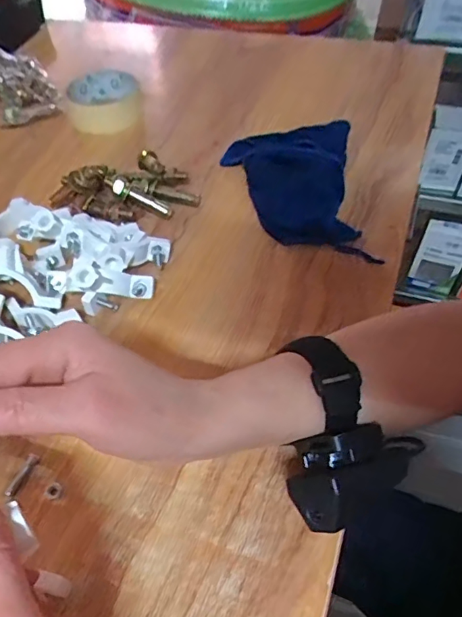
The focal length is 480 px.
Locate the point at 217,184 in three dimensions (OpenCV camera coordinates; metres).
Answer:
(-0.015, -0.117, 0.497)

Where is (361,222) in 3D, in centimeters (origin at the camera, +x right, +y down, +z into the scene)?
(11.8, -7.5, 47.3)

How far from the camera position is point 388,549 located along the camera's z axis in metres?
0.521

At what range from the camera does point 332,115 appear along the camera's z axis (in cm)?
82.6

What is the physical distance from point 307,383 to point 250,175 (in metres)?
0.293

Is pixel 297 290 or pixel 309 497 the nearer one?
pixel 309 497

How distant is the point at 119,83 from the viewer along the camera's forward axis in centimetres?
62.6

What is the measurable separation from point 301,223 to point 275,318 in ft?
0.325

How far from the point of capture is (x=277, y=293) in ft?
1.309

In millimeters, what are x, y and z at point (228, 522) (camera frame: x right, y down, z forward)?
(-1, 125, 267)

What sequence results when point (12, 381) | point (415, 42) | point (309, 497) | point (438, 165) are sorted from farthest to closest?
1. point (438, 165)
2. point (415, 42)
3. point (309, 497)
4. point (12, 381)

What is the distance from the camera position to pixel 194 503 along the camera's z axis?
27.4 centimetres

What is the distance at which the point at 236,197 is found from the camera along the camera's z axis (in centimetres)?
48.0

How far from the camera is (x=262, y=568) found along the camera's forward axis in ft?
0.818

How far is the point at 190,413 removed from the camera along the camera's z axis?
0.211 metres

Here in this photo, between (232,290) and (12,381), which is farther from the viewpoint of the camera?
(232,290)

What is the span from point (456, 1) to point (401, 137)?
0.328m

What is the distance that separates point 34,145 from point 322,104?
460mm

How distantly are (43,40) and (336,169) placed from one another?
24.18 inches

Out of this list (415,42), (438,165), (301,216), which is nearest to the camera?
(301,216)

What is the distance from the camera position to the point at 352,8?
3.355 feet

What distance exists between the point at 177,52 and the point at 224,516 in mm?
732

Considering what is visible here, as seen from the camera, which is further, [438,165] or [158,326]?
[438,165]
